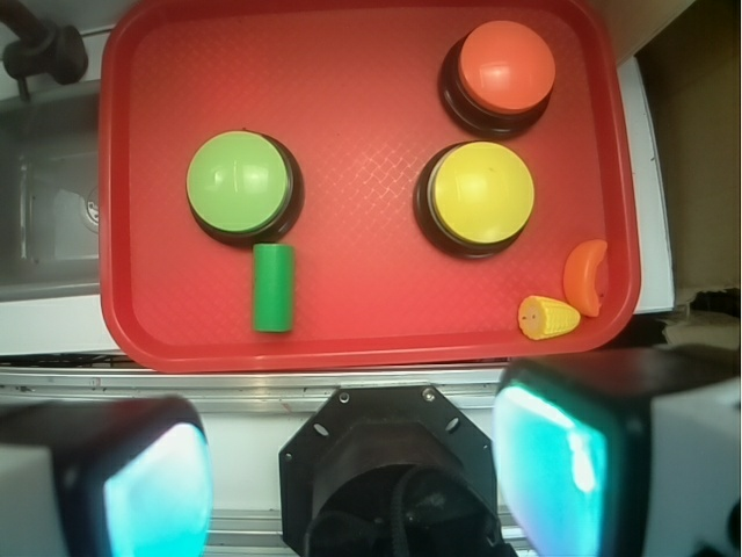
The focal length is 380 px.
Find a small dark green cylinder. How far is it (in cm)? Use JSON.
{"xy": [273, 287], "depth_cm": 26.8}
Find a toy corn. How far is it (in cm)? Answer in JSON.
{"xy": [547, 317], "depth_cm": 27.9}
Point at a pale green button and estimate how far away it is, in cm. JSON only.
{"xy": [238, 181], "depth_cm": 26.4}
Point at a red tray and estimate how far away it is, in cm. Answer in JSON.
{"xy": [110, 232], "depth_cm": 28.8}
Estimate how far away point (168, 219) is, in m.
0.302
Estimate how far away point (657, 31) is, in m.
0.280
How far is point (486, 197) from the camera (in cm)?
26.6
